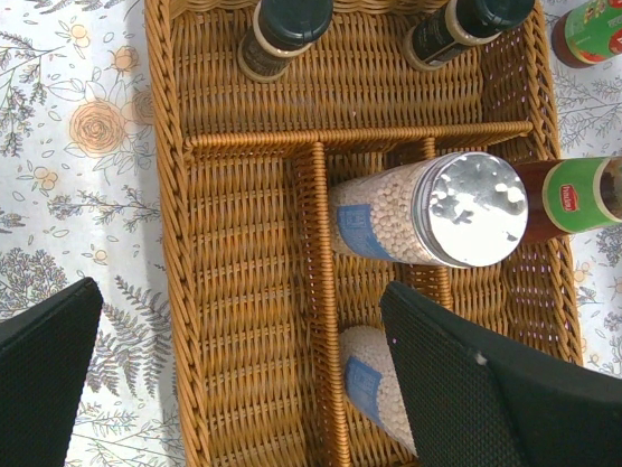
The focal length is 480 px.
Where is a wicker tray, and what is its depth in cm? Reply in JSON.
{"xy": [357, 115], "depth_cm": 38.4}
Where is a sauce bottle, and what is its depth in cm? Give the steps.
Pixel: (587, 192)
Endpoints: (613, 157), (621, 222)
Size in the image = sqrt((621 - 613)^2 + (222 - 157)^2) = 65 px
Real size: about 3.2 cm
Depth = focal length * real size / size in the image = 480 * 3.2 / 65 = 23.6 cm
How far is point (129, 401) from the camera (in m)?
0.35
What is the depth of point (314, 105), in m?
0.38
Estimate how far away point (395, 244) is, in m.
0.27
